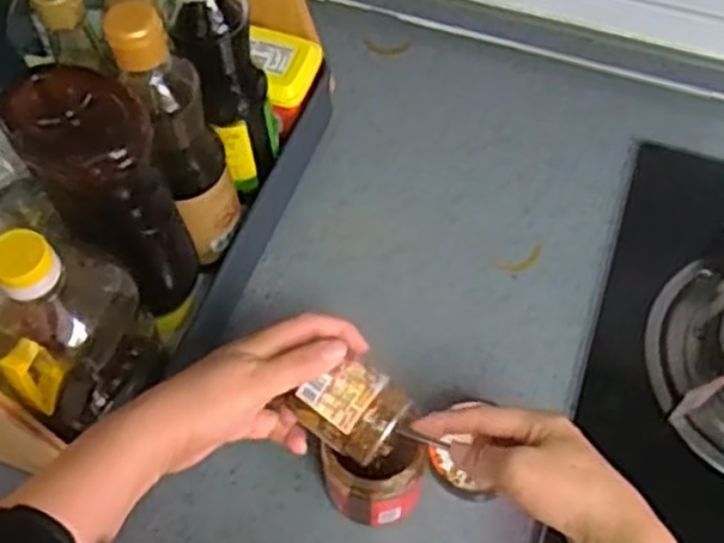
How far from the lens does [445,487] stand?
2.031 ft

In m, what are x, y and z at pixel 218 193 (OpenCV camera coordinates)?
(-0.105, -0.057, 0.625)

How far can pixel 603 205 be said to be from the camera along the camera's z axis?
73.9 cm

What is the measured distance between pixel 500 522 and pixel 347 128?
37.2 cm

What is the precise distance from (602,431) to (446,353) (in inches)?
5.10

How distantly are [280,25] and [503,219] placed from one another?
253 mm

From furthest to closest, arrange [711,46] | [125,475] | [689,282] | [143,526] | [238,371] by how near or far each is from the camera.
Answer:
[711,46] → [689,282] → [143,526] → [238,371] → [125,475]

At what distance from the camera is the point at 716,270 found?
0.686m

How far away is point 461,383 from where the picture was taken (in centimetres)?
66.2

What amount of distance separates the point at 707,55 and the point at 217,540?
59.0cm

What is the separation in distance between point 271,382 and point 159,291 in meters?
0.151

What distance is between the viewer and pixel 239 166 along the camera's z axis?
669mm

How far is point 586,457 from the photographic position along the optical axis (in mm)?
469

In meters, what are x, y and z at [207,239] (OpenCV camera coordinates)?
(-0.116, -0.024, 0.645)

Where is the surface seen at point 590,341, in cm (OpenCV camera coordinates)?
(18.0, 5.5, 67.5)

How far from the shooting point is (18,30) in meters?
0.601

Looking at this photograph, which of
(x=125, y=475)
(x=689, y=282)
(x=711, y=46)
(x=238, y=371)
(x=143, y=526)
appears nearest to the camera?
(x=125, y=475)

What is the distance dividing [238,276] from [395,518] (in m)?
0.219

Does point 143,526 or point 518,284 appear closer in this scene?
point 143,526

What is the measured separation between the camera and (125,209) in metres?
0.525

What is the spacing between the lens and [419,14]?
0.850 meters

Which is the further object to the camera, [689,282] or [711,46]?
[711,46]
